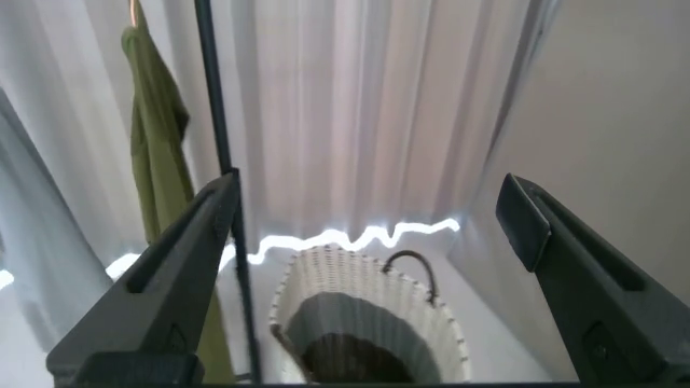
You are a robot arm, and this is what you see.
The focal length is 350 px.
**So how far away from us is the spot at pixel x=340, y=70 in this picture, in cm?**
122.8 cm

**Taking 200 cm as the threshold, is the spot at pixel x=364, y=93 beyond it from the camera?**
no

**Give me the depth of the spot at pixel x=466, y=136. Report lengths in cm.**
157.9 cm

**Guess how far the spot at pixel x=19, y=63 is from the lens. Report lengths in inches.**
37.4 in

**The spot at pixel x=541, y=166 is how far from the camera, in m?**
1.157 m

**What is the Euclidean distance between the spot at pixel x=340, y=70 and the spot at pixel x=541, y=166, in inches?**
30.0 in

